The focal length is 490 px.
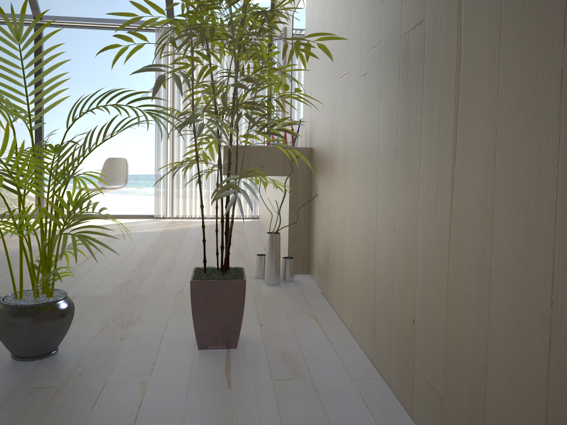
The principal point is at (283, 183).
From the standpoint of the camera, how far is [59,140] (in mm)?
14535

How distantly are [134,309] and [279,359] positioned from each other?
86 centimetres

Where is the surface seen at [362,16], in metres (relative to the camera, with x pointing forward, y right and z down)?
(1.91, 0.31, -0.65)

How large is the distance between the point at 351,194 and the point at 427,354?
87cm

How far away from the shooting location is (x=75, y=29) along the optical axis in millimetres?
14534

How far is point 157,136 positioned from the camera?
5283mm

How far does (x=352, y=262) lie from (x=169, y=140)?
3737 millimetres

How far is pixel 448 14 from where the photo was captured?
3.86 ft

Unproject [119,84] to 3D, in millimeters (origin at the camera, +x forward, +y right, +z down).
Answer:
(15038, -5020, -3030)

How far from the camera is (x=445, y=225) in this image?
118cm

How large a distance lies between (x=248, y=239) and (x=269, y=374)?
262 cm

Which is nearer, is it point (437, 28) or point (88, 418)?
point (437, 28)

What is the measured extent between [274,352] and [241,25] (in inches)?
47.8

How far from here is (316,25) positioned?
2871 millimetres

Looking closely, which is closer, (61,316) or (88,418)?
(88,418)

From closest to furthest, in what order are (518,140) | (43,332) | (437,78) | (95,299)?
(518,140) < (437,78) < (43,332) < (95,299)

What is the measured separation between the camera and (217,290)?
5.81 feet

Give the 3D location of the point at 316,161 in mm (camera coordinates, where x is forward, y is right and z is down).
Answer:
(2798, 191, -124)

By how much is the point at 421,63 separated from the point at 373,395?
986 millimetres

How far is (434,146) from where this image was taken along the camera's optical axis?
1.24 meters

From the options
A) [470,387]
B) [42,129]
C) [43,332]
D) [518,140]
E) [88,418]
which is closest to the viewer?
[518,140]

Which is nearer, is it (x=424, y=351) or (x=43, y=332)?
(x=424, y=351)

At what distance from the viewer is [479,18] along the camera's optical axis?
103cm
